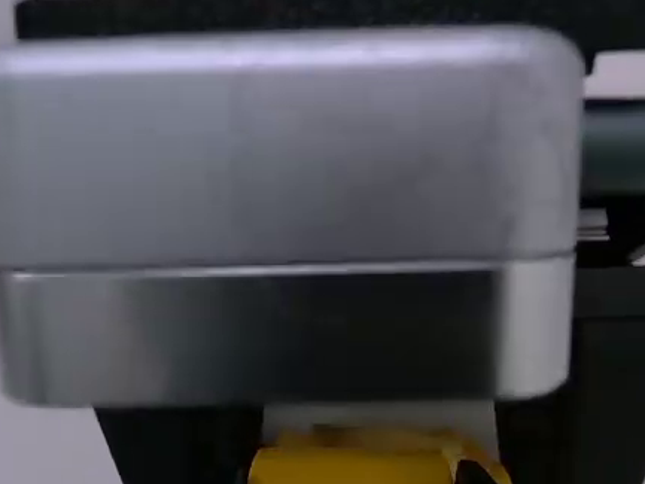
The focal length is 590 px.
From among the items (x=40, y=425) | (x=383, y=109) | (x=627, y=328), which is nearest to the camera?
(x=383, y=109)

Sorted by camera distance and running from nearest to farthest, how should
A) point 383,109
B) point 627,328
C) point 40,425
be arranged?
point 383,109
point 627,328
point 40,425

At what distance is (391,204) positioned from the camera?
46mm

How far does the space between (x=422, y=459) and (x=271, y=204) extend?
6.4cm

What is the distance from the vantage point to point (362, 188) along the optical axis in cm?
4.6

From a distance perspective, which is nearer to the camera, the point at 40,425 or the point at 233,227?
the point at 233,227

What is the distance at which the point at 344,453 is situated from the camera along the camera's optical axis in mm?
95

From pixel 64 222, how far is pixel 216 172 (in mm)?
14

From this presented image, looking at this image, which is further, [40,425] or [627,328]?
[40,425]

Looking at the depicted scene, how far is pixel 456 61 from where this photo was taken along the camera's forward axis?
0.141 ft

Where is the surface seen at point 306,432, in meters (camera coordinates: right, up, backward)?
(-0.003, -0.035, -0.106)

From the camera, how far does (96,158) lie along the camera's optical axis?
48mm

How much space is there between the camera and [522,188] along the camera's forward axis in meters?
0.045

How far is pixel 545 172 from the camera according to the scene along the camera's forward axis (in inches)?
1.78

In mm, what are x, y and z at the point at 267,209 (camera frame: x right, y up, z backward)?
(-4, 3, -47)

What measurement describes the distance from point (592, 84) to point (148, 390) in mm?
293

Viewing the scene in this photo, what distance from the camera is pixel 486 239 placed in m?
0.046

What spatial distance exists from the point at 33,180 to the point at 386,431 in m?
0.081

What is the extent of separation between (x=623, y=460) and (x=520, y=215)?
2.67 inches

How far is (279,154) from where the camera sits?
0.151ft

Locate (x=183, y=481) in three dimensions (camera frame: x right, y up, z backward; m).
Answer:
(-0.024, -0.042, -0.100)
